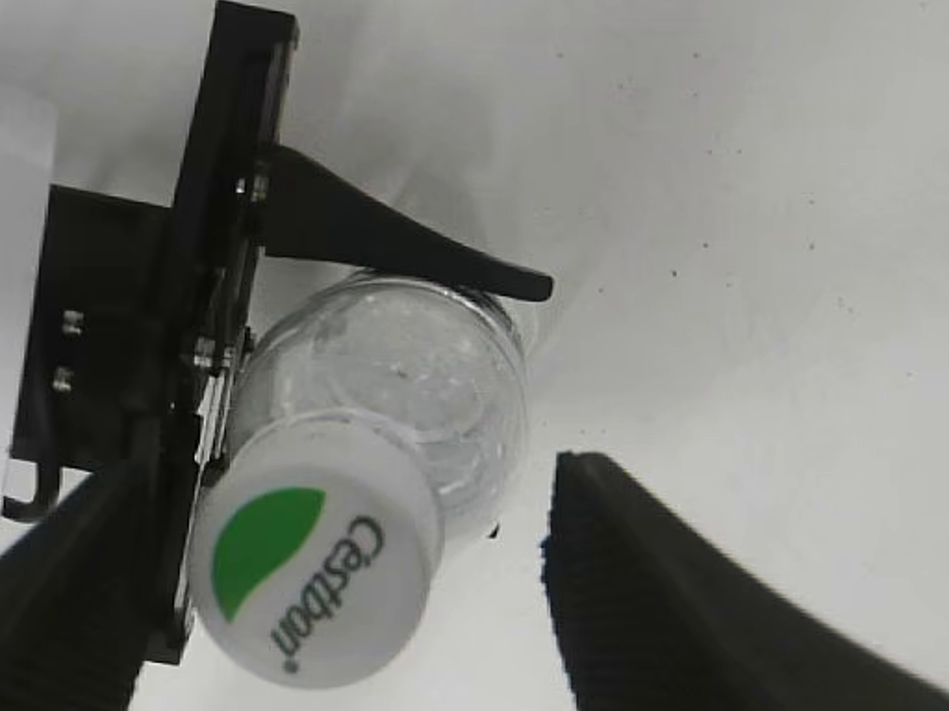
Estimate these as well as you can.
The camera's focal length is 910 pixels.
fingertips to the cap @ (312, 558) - 0.9 centimeters
